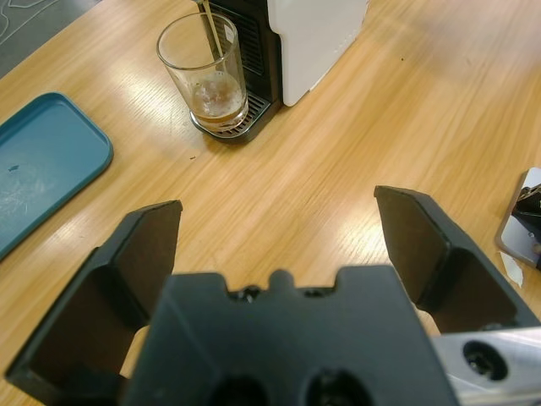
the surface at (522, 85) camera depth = 32.5 centimeters.
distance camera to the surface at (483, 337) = 4.9 centimeters.
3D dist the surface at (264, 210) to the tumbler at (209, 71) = 14.1 centimeters.
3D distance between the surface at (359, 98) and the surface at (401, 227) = 29.0 centimeters.
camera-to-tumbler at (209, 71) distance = 21.5 centimeters.
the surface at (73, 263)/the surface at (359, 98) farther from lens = The surface at (359, 98).
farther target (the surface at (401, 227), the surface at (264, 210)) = The surface at (264, 210).
